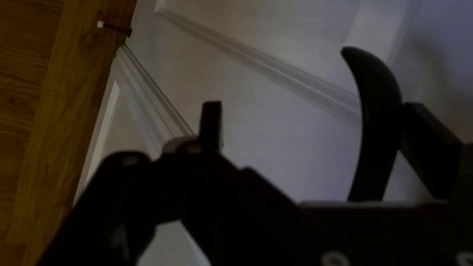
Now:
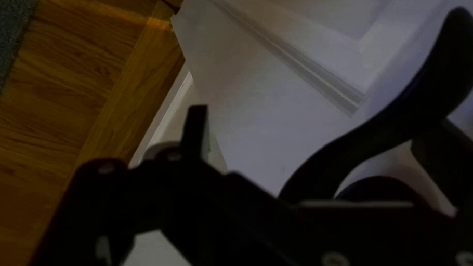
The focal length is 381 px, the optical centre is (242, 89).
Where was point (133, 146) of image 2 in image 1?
[75, 175]
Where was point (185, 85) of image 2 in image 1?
[113, 99]
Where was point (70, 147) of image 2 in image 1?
[2, 194]
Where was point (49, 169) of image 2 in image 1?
out of view
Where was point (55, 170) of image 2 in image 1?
out of view
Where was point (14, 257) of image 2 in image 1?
out of view
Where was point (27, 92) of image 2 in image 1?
out of view
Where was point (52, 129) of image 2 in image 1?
out of view
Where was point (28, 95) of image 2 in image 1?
out of view
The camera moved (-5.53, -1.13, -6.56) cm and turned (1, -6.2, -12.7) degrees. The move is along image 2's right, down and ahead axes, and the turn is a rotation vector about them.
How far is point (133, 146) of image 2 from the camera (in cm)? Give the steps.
Match in image 1: (75, 175)
Lens distortion: small
Corrected for the turn = (75, 175) rotated by (-1, 6.2, 12.7) degrees = (107, 145)
Parallax in x = 107 - 133 = -26 px
Pixels from centre = 107 - 242 = -135 px
Depth = (focal length * move right - pixels from centre * move ahead) / parallax = (381 * (-5.53) - (-135) * (-6.56)) / (-26) = (-2106.93 - 885.6) / (-26) = -2992.53 / (-26) = 115.1 cm
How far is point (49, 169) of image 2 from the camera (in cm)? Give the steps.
Match in image 1: out of view, so can't triangulate
Depth: about 109.3 cm
